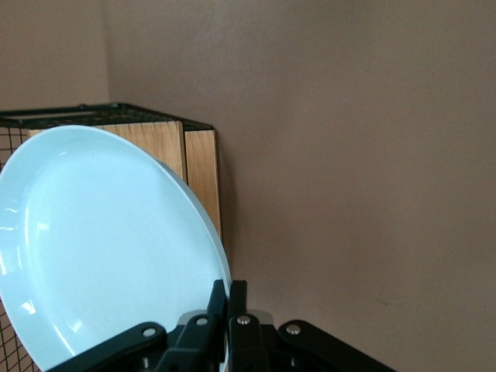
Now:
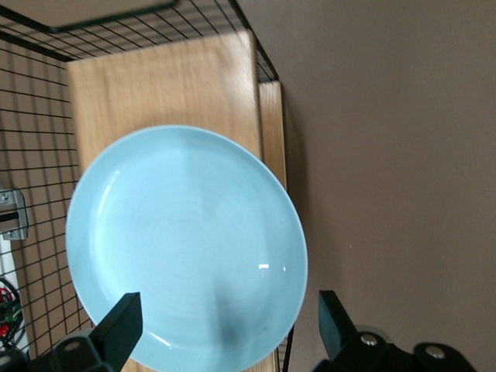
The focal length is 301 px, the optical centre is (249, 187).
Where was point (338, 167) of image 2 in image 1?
[261, 199]
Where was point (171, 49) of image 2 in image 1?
[117, 128]
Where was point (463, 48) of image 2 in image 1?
[354, 113]
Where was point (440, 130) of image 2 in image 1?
[338, 174]
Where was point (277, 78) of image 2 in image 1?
[212, 129]
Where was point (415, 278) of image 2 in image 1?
[320, 287]
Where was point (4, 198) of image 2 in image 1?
out of view
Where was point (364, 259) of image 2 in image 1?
[281, 273]
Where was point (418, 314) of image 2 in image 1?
[321, 315]
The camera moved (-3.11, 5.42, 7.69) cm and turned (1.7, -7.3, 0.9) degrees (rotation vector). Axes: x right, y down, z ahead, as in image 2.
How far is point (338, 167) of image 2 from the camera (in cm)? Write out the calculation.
Same point in image 1: (261, 199)
Lens distortion: small
Corrected for the turn = (261, 199) rotated by (-1.7, 7.3, -0.9) degrees = (300, 208)
Disparity in y = 208 − 167 = 41 px
Pixels from centre = 208 − 187 = 21 px
Depth = (focal length × move down − pixels from centre × move ahead) / disparity = (301 × 5.42 − 21 × 7.69) / 41 = (1631.42 − 161.49) / 41 = 1469.93 / 41 = 35.9 cm
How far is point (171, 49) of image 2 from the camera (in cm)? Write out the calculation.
Same point in image 1: (117, 128)
Lens distortion: small
Corrected for the turn = (117, 128) rotated by (-1.7, 7.3, -0.9) degrees = (160, 141)
Disparity in y = 141 − 49 = 92 px
Pixels from centre = 141 − 187 = -46 px
Depth = (focal length × move down − pixels from centre × move ahead) / disparity = (301 × 5.42 − (-46) × 7.69) / 92 = (1631.42 − (-353.74)) / 92 = 1985.16 / 92 = 21.6 cm
